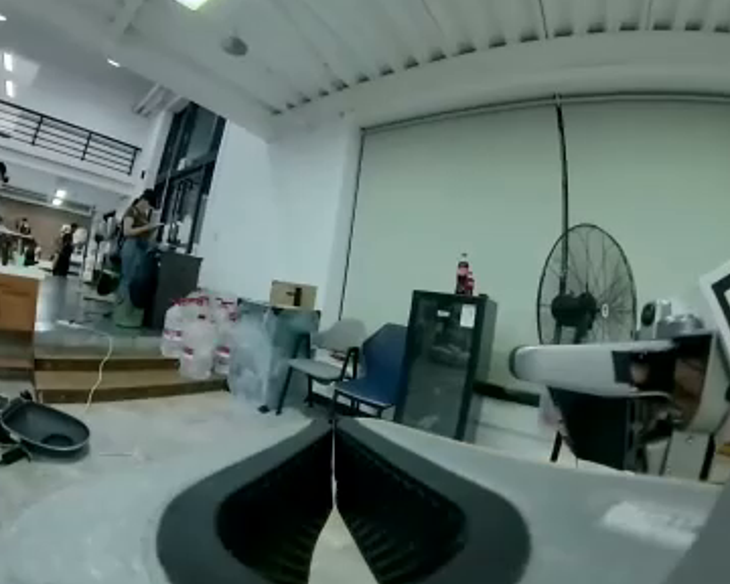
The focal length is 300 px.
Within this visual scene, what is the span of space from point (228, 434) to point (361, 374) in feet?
3.156

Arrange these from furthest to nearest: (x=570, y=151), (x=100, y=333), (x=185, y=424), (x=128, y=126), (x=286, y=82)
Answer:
(x=128, y=126) > (x=286, y=82) > (x=100, y=333) > (x=570, y=151) > (x=185, y=424)

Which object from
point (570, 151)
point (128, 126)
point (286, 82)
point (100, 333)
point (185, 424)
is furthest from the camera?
point (128, 126)

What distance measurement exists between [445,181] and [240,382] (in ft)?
7.661

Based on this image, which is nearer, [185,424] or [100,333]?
[185,424]

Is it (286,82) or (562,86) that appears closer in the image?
(562,86)

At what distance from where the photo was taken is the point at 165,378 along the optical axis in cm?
207.5

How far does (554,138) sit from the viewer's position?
1.916 metres

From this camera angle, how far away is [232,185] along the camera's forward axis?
11.763ft

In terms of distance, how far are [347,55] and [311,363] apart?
2504 mm

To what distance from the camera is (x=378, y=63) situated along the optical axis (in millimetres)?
2212

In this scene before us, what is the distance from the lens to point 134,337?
2304 mm

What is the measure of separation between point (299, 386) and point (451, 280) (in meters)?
1.465

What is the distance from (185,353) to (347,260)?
1631 mm

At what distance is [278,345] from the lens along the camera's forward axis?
2.209 meters

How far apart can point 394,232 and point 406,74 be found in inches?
54.21

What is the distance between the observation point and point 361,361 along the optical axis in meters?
2.135

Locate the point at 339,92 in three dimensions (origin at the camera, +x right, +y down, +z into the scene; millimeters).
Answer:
(-217, -1945, 2628)

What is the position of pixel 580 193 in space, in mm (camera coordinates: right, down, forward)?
(1483, -643, 1826)

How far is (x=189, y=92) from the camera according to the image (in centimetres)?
231.4

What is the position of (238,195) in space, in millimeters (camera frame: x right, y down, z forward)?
(-1565, -1195, 3489)

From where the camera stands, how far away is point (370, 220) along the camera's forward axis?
271.9 centimetres
